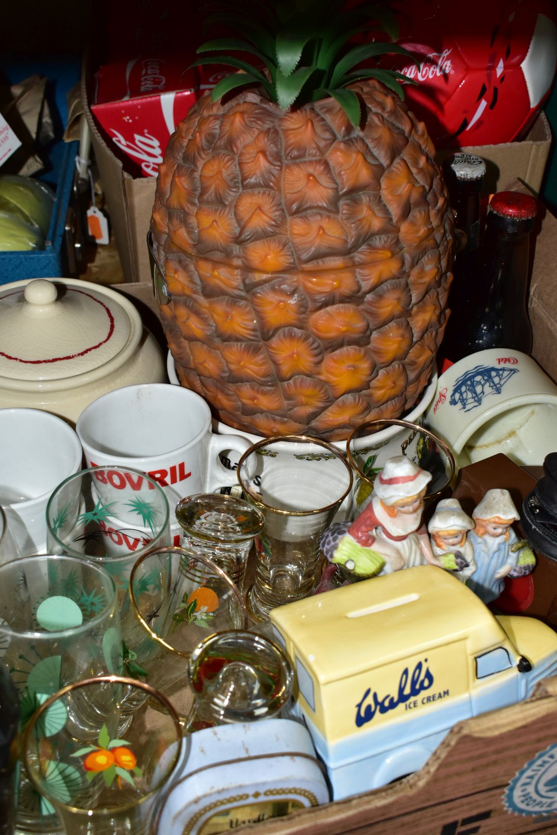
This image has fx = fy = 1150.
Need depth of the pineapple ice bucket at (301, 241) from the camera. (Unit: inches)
22.7 inches.
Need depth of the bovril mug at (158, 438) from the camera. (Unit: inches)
26.8 inches.
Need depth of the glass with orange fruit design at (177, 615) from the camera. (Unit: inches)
22.8 inches.
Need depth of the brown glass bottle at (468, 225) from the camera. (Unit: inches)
29.2 inches.
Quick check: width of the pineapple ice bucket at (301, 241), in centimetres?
15.4 centimetres.
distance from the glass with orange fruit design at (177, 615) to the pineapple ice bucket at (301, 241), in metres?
0.199 metres.
